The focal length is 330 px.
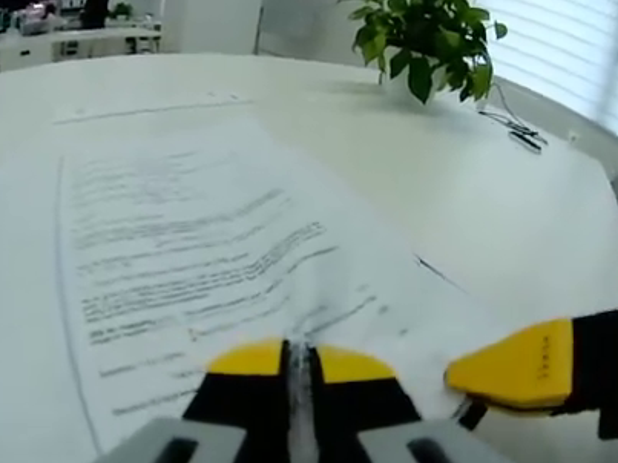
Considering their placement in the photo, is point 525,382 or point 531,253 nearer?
point 525,382

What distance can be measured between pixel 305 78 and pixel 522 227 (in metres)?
0.61

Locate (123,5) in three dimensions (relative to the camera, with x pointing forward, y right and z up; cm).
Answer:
(351.5, -294.9, 347.5)

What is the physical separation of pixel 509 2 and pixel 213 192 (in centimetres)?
244.4

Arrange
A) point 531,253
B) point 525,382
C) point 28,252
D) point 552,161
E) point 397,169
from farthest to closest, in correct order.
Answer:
1. point 552,161
2. point 397,169
3. point 531,253
4. point 28,252
5. point 525,382

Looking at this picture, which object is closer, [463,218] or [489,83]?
[463,218]

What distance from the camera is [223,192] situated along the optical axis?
0.689ft

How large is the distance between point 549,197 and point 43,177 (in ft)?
1.97

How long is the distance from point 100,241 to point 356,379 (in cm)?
14.3

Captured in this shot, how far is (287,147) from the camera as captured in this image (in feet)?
1.04

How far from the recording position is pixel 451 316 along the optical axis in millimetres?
152

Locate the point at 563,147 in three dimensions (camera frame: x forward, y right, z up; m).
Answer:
(0.974, 1.037, 0.301)

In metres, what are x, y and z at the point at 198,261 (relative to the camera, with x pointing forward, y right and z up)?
(0.154, -0.055, -0.016)

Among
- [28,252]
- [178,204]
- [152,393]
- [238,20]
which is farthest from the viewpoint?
[238,20]

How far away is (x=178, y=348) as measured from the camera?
0.11 metres

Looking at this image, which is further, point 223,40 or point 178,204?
point 223,40

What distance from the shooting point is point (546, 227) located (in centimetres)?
29.6

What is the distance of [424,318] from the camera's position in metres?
0.15

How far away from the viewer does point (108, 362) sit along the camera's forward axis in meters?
0.10

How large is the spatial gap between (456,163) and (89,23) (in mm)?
4413

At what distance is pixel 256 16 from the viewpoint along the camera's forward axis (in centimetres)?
240.5

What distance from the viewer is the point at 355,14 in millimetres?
685

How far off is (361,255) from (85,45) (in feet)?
15.48
